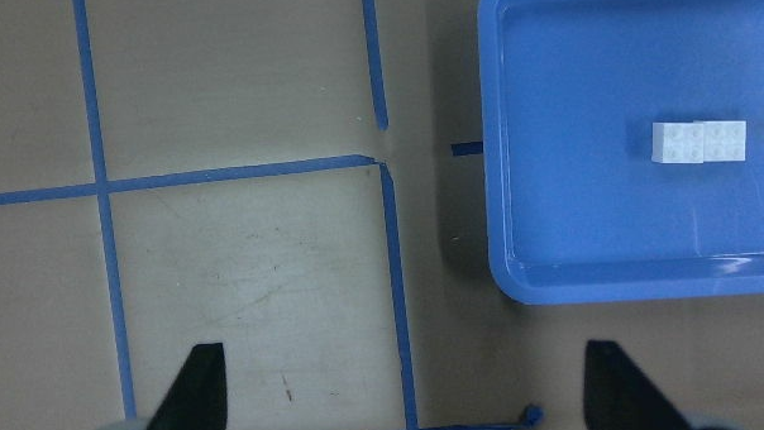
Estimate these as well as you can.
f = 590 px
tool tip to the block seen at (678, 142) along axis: 30.6 centimeters
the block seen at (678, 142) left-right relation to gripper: right
